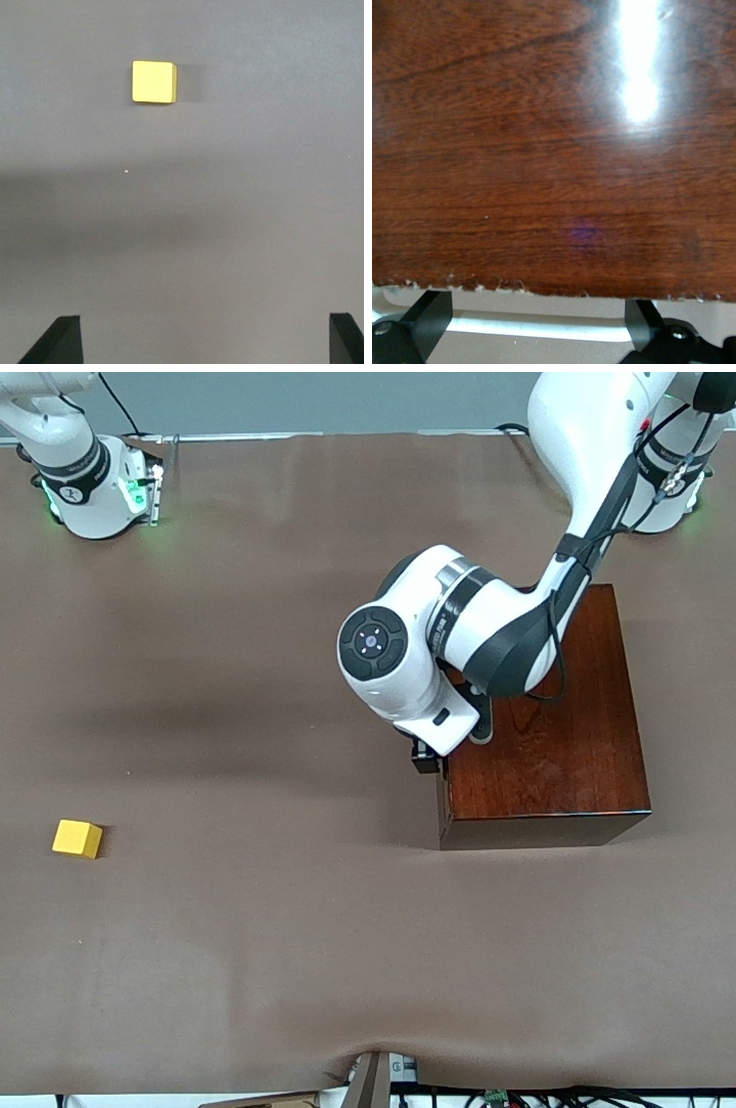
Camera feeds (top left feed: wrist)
> Is the block near (153, 82) located more distant from the camera compared to pixel (80, 363)?
1) No
2) Yes
2)
> Kindly provide the distance between pixel (32, 265) and the block near (153, 82).
1) 652 mm
2) 331 mm
2)
> How far is it from pixel (143, 58) over to pixel (246, 143)?
1) 181 mm
2) 322 mm
1)
> How far is pixel (32, 265) from where the picture was taken?
1) 6672 mm
2) 1417 mm
3) 3075 mm
4) 653 mm
4)
> Give me the direct distance from pixel (39, 120) to pixel (80, 363).
1) 295 mm
2) 174 mm
3) 103 mm
4) 500 mm
4)
> Measure the straight-line distance from pixel (45, 230) to pixel (86, 12).
1) 682 mm
2) 3269 mm
3) 312 mm
4) 1494 mm
3)
